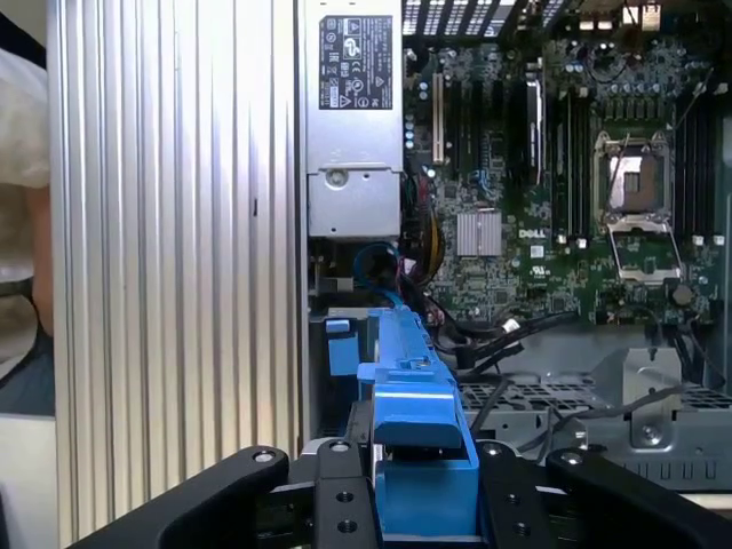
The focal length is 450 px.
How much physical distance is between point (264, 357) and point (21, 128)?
0.36m

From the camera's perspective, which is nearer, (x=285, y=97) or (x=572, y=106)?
(x=572, y=106)

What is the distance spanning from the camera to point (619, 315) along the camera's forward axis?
1.479 feet

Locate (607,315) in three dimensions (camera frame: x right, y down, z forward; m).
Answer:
(0.241, 0.036, 0.449)

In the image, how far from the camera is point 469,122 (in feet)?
1.46

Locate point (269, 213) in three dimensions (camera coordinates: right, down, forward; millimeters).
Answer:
(-102, -69, 475)

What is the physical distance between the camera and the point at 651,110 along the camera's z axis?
0.44 meters

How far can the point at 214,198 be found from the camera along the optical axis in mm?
474

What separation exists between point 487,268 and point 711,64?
11.60 inches

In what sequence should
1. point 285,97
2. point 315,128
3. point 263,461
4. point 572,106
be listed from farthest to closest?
1. point 285,97
2. point 572,106
3. point 315,128
4. point 263,461

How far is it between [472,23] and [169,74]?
0.31 meters

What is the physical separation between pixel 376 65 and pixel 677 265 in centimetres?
36.0

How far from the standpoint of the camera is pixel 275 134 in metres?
0.47

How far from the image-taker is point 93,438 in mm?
483

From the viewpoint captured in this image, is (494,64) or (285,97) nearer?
(494,64)

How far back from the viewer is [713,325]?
44.9 cm

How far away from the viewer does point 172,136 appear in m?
0.47

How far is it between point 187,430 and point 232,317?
13.1 cm

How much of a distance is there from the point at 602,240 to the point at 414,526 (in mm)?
426

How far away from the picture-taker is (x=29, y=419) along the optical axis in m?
0.58

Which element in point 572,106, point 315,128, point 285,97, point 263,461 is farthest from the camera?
point 285,97

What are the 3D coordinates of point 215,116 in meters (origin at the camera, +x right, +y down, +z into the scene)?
(-0.159, -0.171, 0.472)

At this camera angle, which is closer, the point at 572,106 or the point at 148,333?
the point at 572,106
